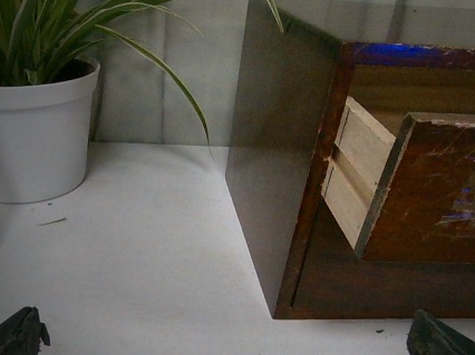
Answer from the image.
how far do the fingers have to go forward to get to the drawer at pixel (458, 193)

4.5 inches

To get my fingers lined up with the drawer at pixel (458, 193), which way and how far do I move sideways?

right: 4.9 inches

